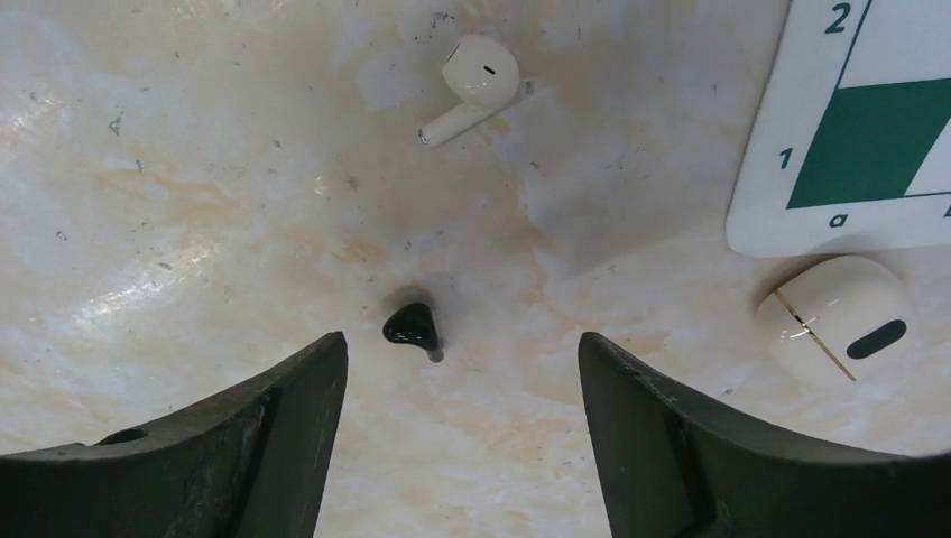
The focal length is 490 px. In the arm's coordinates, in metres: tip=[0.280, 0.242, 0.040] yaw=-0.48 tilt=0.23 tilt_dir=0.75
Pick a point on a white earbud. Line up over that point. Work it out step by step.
White earbud: pixel (480, 70)
Going straight down, the gripper lands at: (458, 290)
Offset right in the image ~ 0.005 m
Offset up in the image ~ 0.076 m
Image right, in the arm's axes = (cos(yaw), sin(yaw)) = (cos(-0.48), sin(-0.48)) = (0.887, -0.462)
Image up, in the arm's axes = (-sin(yaw), cos(yaw)) = (0.462, 0.887)
Move = offset right * image right + offset up * image up = 0.005 * (0.887, -0.462) + 0.076 * (0.462, 0.887) = (0.040, 0.065) m
New position = tip + move = (0.280, 0.242) + (0.040, 0.065) = (0.320, 0.307) m
Length of the move = sqrt(0.040**2 + 0.065**2) = 0.076 m
Lined up before moving (within 0.02 m)? 0.076 >= 0.02, so no
